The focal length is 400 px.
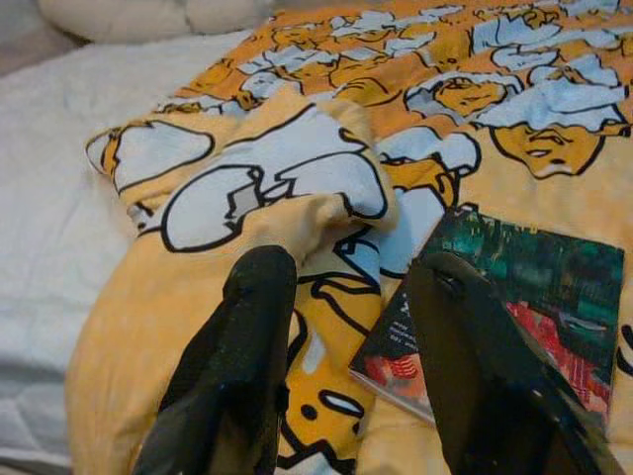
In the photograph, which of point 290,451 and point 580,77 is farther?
point 580,77

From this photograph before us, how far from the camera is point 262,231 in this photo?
0.923 ft

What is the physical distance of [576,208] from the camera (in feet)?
1.157

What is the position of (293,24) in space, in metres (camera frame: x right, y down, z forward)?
(-0.073, -0.556, 1.042)

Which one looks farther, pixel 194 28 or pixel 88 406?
pixel 194 28

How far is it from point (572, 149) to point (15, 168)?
740 millimetres

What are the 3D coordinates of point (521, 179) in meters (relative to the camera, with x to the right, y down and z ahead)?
(0.195, -0.058, 0.393)

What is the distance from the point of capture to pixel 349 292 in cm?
29.9

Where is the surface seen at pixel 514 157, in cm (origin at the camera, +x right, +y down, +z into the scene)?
(20.2, -8.5, 42.0)

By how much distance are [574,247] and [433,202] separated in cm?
12.2

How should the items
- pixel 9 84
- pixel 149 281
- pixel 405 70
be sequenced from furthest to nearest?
pixel 9 84
pixel 405 70
pixel 149 281

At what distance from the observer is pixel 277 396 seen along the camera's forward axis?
70 mm

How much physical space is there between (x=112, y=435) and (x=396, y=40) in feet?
2.803

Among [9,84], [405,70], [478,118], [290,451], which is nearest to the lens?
[290,451]

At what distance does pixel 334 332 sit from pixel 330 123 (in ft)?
0.704

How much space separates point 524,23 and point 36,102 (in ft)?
3.359

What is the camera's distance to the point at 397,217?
34.6 cm

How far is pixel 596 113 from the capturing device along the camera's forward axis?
47.5 centimetres

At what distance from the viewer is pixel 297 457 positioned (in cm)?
21.5

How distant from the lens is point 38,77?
40.74 inches

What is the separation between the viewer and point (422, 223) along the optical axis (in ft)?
1.196

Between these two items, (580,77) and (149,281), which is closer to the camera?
(149,281)

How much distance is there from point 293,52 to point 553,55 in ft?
1.587
